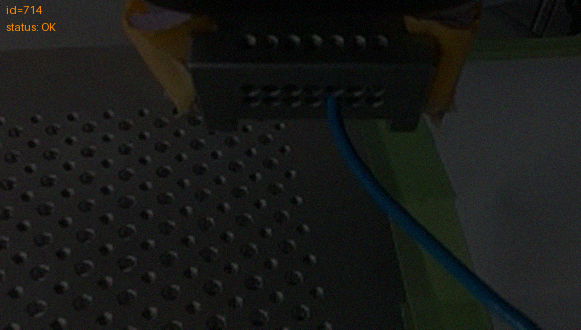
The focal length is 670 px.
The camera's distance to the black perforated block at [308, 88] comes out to 11.8 centimeters.
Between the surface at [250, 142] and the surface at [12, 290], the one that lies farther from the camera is the surface at [250, 142].
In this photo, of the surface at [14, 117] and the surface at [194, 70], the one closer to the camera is the surface at [194, 70].
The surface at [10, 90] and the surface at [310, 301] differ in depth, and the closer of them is the surface at [310, 301].
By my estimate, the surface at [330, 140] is 40.9 centimeters from the camera.
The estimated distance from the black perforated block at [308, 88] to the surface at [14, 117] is 33.2 centimeters.
